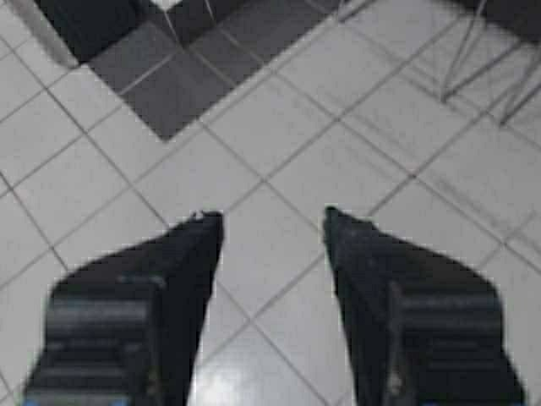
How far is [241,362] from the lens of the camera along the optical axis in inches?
51.30

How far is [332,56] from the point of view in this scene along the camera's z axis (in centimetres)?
168.0

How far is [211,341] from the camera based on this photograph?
1335mm

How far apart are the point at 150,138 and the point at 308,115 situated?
483 mm

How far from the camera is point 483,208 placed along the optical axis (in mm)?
1374

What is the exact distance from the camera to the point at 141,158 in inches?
64.05

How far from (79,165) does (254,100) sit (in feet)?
1.841

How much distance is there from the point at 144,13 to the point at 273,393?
4.336 ft

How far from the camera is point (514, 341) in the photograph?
1227 millimetres

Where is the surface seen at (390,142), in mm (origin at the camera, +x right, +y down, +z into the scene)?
(262, -135, 1510)

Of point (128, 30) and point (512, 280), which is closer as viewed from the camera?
point (512, 280)

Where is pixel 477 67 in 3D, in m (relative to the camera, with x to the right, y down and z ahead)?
(0.520, -0.357, 1.568)

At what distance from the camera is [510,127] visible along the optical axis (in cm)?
146.3

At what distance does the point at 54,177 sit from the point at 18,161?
5.94 inches

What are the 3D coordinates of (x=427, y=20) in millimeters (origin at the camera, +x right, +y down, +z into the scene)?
(404, -525, 1678)

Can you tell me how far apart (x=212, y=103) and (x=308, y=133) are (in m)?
0.325

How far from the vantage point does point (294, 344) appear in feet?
4.282

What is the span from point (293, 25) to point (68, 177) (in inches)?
33.11

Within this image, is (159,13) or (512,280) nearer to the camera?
(512,280)

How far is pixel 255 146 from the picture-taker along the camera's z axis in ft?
5.188
